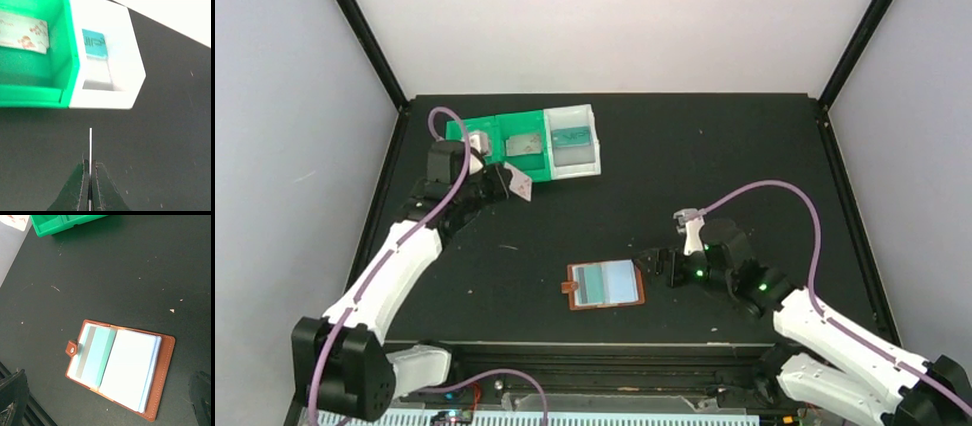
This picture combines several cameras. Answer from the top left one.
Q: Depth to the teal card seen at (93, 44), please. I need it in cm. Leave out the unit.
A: 38.7
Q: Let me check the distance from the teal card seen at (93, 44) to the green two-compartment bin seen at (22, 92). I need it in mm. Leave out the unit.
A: 194
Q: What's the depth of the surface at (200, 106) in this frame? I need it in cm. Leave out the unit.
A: 53.7
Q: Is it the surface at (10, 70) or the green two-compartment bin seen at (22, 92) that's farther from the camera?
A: surface at (10, 70)
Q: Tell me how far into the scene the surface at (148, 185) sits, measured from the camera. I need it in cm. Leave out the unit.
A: 35.8
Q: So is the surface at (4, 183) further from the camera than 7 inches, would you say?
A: yes
